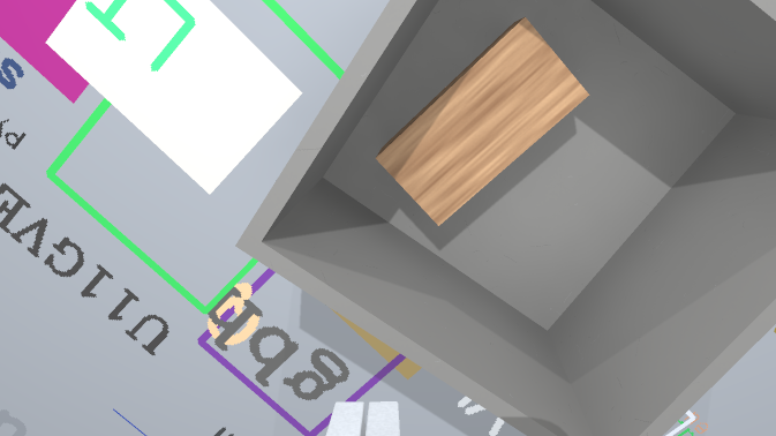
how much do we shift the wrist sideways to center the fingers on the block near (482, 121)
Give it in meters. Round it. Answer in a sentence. The off-center distance of the block near (482, 121) from the gripper centerline is 0.03 meters right.
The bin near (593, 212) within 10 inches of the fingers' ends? Yes
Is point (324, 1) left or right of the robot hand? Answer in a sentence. The side of the gripper that point (324, 1) is on is the left.
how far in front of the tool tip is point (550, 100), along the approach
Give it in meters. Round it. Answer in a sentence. Along the tool axis, point (550, 100) sits beyond the tool tip by 0.08 meters.
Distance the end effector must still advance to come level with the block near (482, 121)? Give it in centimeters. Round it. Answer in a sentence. Only counting the approach direction, the block near (482, 121) is forward of the fingertip plane by 9 centimeters.
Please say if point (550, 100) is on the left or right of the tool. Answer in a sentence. The lateral correction needed for point (550, 100) is to the right.
